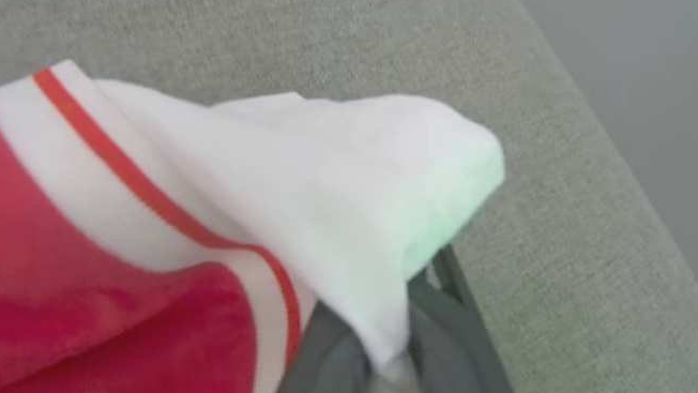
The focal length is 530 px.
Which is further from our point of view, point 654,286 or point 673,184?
point 673,184

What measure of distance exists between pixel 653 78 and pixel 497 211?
53.5cm

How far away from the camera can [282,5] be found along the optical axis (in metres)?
0.201

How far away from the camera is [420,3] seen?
21.0 centimetres

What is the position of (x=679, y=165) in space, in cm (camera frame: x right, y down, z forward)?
(36.7, -3.3, 56.7)

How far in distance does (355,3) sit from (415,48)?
0.031 metres

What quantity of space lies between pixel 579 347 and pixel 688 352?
0.143ft

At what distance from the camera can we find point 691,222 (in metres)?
0.548

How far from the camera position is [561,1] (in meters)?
0.621

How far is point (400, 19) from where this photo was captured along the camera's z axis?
205 mm

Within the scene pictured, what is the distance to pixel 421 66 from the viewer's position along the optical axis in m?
0.198

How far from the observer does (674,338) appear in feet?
0.607

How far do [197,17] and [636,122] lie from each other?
54.3 centimetres

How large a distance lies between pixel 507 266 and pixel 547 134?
57 millimetres

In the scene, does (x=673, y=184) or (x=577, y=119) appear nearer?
(x=577, y=119)

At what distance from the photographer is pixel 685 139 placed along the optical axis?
577 millimetres

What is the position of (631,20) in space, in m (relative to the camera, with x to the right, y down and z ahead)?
(0.353, -0.218, 0.621)

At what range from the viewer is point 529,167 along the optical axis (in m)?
0.195

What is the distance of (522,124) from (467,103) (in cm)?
2.4

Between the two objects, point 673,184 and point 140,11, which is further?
point 673,184

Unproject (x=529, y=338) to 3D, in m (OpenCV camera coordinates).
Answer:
(0.058, 0.045, 0.173)
